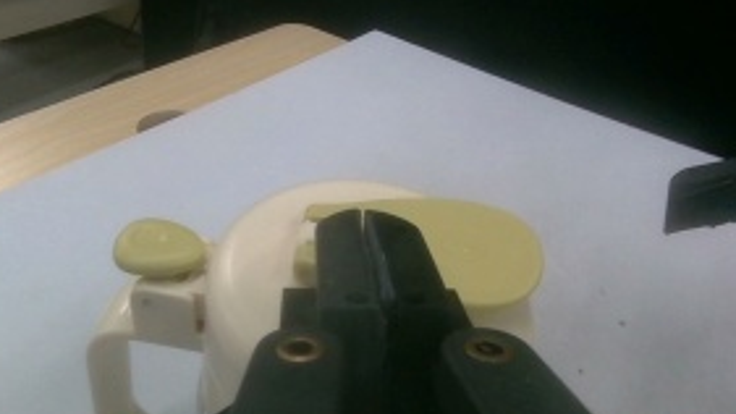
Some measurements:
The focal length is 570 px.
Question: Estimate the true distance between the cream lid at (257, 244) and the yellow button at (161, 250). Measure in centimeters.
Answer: 2.3cm

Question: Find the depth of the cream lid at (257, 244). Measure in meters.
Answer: 0.135m

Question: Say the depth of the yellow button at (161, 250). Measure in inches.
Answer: 5.4in

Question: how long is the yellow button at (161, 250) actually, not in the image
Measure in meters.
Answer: 0.022m

